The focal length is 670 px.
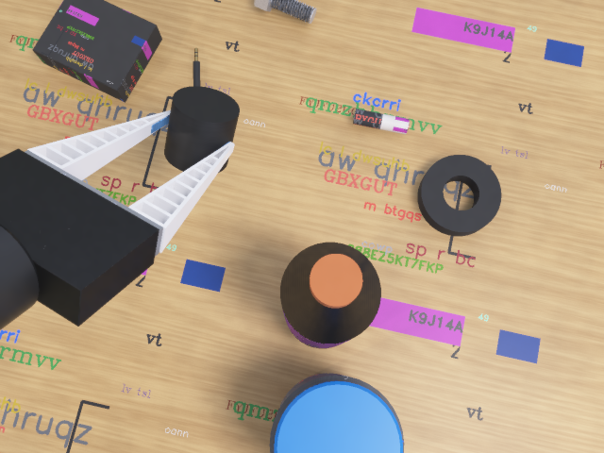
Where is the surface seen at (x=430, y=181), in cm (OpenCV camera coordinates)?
(11.4, -4.0, 59.1)

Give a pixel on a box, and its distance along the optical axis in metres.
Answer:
(99, 45), 0.604 metres

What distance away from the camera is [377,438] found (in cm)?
42.1

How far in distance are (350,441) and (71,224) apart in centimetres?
21.8

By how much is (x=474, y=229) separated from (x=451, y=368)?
12.2 cm

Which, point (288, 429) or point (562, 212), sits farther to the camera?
point (562, 212)

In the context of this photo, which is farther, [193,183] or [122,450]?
[122,450]

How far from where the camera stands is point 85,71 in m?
0.599

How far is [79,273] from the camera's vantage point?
1.009 ft

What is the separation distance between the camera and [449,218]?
58.4 centimetres

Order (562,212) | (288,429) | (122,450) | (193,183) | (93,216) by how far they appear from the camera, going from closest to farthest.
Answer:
1. (93,216)
2. (193,183)
3. (288,429)
4. (122,450)
5. (562,212)

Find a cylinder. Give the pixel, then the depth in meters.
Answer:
(199, 125), 0.420 meters

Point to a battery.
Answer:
(381,121)

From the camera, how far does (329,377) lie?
44.7 cm

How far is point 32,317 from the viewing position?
583mm

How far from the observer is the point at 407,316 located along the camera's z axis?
586 millimetres

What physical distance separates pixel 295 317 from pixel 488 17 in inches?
15.13

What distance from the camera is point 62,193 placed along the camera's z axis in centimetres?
34.5

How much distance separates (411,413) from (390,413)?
0.507 feet

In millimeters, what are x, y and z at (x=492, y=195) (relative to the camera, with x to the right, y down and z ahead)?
(167, -27, 589)
